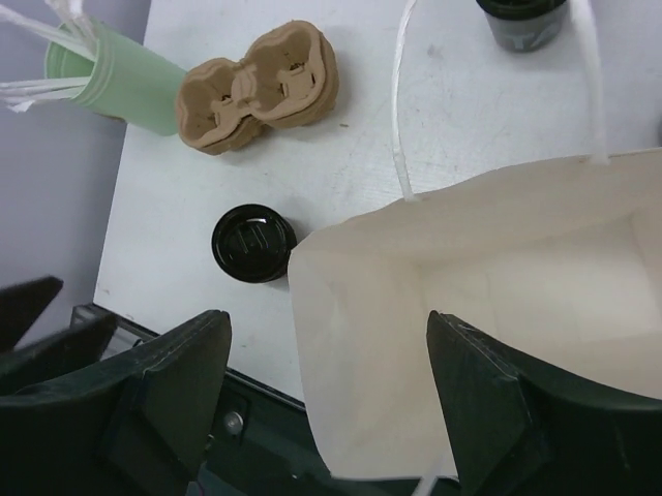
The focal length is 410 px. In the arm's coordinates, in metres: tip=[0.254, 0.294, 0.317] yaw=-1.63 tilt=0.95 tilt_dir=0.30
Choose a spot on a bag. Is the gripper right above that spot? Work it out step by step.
Bag: at (541, 252)
Going straight down, the gripper lands at: (453, 263)
Offset right in the picture ≈ 0.084 m
Offset up in the picture ≈ 0.013 m
Picture right, in the arm's axes = (cos(yaw), sin(yaw)) = (cos(-1.63), sin(-1.63)) = (-0.059, -0.998)
Picture up, in the arm's axes = (-sin(yaw), cos(yaw)) = (0.998, -0.059)
Move = offset right · picture right + offset up · picture up = 0.084 · (-0.059, -0.998) + 0.013 · (0.998, -0.059) = (0.008, -0.085) m
Goal = tip + move = (0.254, 0.294) + (0.008, -0.085) = (0.262, 0.209) m
Distance to move = √(0.008² + (-0.085)²) = 0.085 m
Lined up (within 0.02 m)? 0.085 ≥ 0.02, so no
